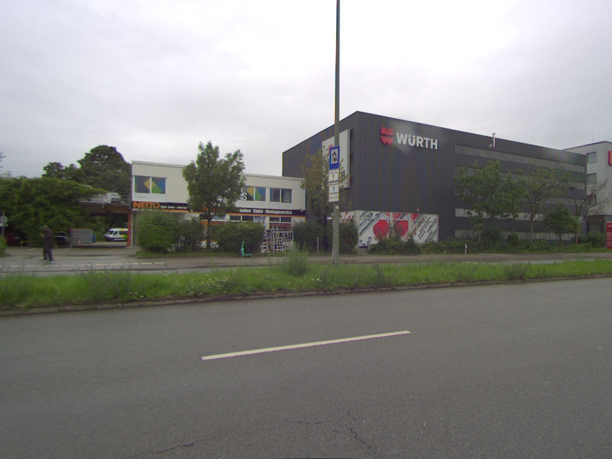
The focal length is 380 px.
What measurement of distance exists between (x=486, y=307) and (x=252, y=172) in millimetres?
37030

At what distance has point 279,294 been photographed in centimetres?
813

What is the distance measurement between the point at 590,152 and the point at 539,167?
82.3 feet

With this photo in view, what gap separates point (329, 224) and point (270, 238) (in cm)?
538

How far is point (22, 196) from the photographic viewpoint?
35.0m

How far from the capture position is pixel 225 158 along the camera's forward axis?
26.6m

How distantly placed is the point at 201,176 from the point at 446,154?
2625 centimetres

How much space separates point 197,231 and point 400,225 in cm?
2008

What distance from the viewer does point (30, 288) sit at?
21.7ft

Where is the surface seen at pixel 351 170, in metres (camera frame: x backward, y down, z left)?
(-34.87, -5.31, -4.27)

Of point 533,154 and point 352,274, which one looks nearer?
point 352,274

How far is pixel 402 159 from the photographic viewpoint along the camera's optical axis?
36751mm

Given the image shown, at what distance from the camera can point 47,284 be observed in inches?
270

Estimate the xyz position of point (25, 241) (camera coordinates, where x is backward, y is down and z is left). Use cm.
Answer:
(-3750, 116, 2719)

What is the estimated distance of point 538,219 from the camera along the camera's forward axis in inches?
1685

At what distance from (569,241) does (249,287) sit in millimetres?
46424

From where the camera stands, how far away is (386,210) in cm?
3597

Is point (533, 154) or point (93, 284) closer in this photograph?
point (93, 284)

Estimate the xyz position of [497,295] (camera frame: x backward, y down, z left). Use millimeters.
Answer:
(-8331, 1435, -4320)

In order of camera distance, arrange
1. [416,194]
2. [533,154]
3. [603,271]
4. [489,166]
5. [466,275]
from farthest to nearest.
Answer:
[533,154] > [416,194] > [489,166] > [603,271] > [466,275]

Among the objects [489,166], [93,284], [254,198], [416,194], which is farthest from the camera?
[254,198]

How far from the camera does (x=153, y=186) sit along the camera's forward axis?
36.5 metres

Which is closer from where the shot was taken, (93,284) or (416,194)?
(93,284)
